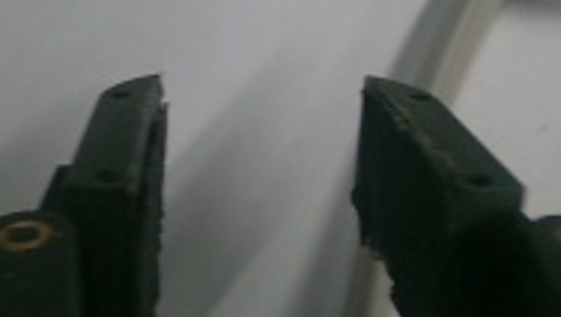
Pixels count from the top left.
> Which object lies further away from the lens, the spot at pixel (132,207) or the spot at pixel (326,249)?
spot at pixel (326,249)
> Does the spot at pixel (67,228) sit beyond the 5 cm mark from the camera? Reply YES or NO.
YES
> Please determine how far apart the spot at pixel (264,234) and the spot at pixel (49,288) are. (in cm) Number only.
8.0
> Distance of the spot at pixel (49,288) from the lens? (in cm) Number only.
6.1
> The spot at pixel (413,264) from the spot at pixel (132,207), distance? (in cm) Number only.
3.7
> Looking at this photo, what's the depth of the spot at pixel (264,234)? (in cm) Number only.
13.9
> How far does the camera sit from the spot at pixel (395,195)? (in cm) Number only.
9.3
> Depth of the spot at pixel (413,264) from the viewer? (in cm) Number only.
8.7
